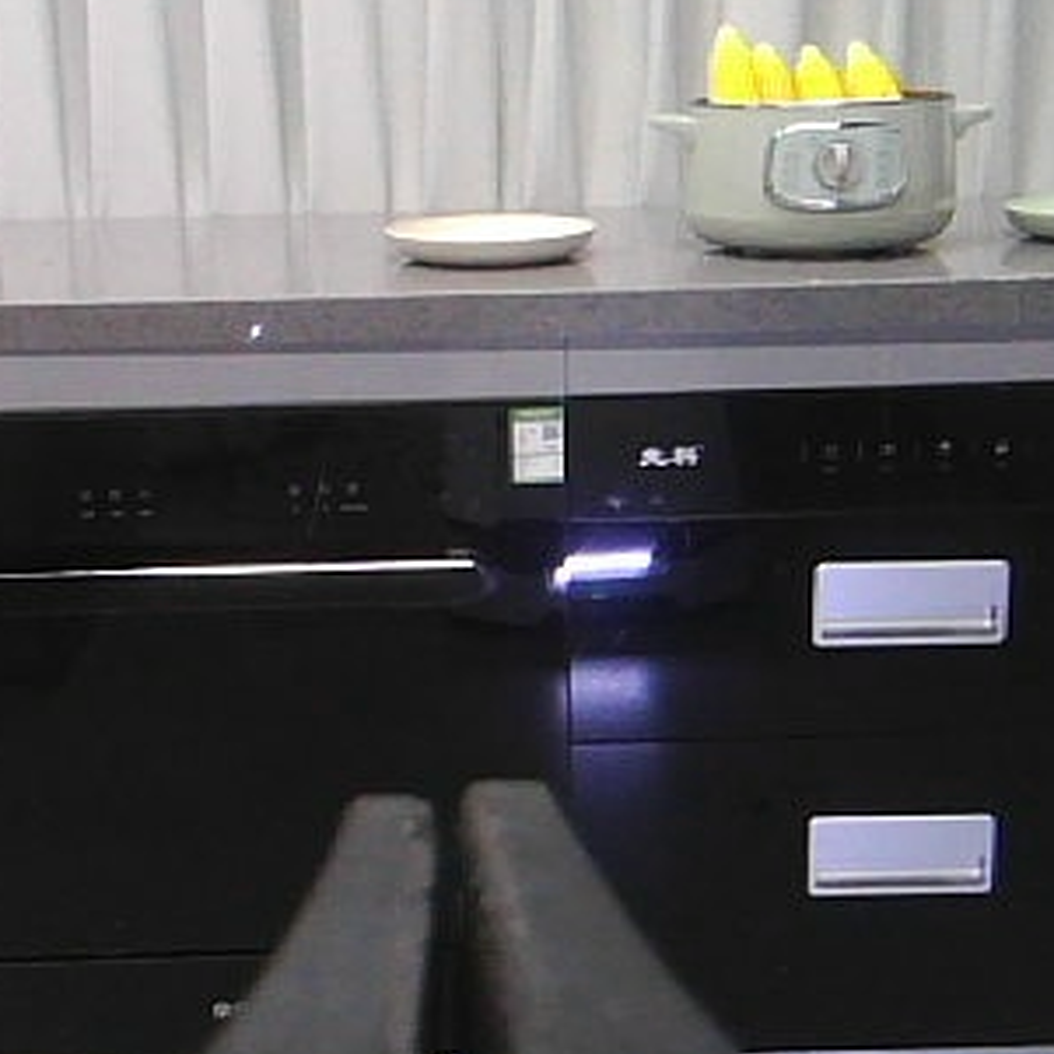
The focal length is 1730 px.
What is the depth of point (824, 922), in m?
1.561
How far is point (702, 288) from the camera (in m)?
1.405
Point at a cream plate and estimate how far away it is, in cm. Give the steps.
Position in the image: (446, 239)
Opposite edges: (390, 239), (586, 239)
Span in the image = 586 − 390 = 196 px
Physical span ≈ 18.0 cm
Distance from the camera = focal length × physical span / span in the image = 1730 × 18.0 / 196 = 158.9 cm
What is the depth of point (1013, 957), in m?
1.572
